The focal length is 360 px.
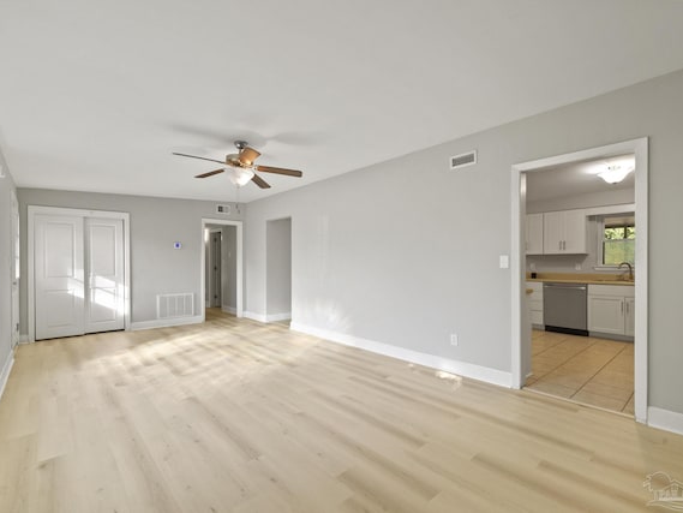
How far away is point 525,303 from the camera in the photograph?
369 centimetres

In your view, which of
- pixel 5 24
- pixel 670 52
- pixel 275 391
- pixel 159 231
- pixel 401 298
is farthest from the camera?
pixel 159 231

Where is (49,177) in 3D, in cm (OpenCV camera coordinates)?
(-428, -116, 509)

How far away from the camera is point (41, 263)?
5.67 meters

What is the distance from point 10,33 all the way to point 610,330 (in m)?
7.50

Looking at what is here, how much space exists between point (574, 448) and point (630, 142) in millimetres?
2285

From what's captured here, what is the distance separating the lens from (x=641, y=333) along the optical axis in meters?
2.82

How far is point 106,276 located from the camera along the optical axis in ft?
20.6

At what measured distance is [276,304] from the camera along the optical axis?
7394 mm

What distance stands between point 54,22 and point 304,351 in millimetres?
4187

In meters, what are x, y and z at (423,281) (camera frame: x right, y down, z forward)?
(0.96, 0.30, 4.31)

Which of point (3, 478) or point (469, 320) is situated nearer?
point (3, 478)

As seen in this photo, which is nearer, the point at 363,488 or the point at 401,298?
the point at 363,488

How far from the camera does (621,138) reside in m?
2.90

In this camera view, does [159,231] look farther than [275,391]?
Yes

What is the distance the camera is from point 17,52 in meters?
2.11

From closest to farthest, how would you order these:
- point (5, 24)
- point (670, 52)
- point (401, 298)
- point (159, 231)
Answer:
1. point (5, 24)
2. point (670, 52)
3. point (401, 298)
4. point (159, 231)

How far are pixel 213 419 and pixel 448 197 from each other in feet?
10.5

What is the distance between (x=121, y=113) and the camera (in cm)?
303

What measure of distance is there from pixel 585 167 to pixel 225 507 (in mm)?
5415

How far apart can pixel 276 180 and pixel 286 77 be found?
129 inches

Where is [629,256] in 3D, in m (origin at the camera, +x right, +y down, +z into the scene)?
(4.91, 0.00, 6.36)

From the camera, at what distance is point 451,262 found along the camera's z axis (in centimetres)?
402
